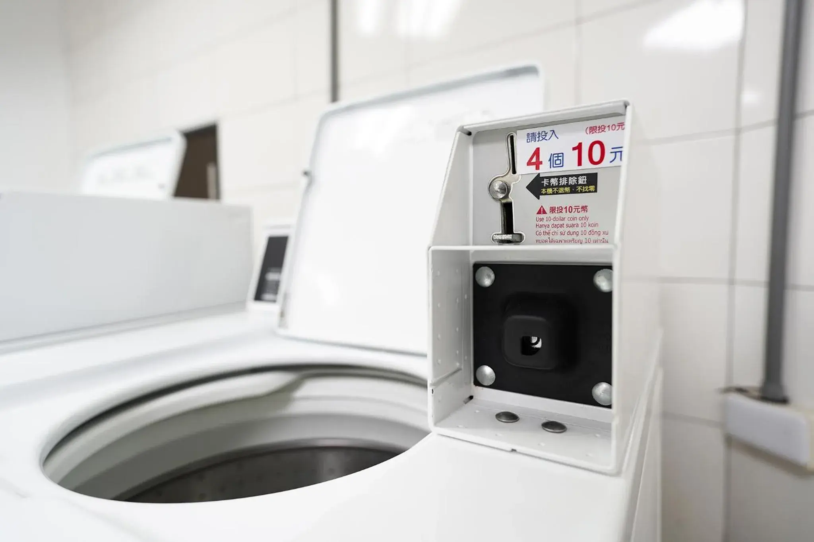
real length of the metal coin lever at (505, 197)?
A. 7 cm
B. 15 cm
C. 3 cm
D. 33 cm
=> A. 7 cm
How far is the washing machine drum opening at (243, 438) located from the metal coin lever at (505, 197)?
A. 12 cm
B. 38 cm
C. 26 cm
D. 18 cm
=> B. 38 cm
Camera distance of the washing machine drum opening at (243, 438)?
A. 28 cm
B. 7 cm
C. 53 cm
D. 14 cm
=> C. 53 cm
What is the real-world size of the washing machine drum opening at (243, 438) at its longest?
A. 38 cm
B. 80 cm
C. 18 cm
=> A. 38 cm
